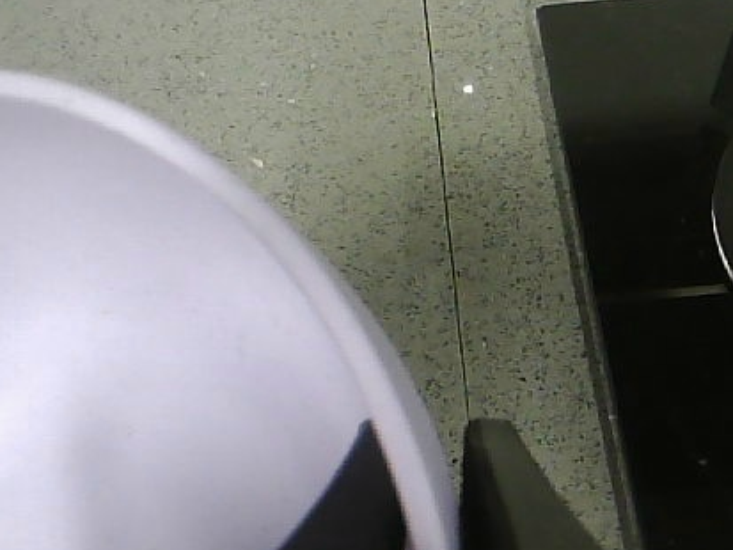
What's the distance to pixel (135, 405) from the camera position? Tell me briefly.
The camera sees pixel (135, 405) at a depth of 161 mm.
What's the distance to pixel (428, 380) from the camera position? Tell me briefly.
The camera sees pixel (428, 380) at a depth of 383 mm.
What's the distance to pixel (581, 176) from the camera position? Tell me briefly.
The camera sees pixel (581, 176) at a depth of 423 mm.
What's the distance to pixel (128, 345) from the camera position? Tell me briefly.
The camera sees pixel (128, 345) at a depth of 160 mm.
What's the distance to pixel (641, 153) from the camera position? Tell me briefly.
The camera sees pixel (641, 153) at a depth of 424 mm.
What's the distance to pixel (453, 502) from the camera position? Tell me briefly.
The camera sees pixel (453, 502) at a depth of 104 mm.
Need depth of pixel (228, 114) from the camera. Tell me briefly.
The depth of pixel (228, 114) is 471 mm.
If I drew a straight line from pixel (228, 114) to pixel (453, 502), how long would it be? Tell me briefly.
The distance of pixel (228, 114) from pixel (453, 502) is about 393 mm.
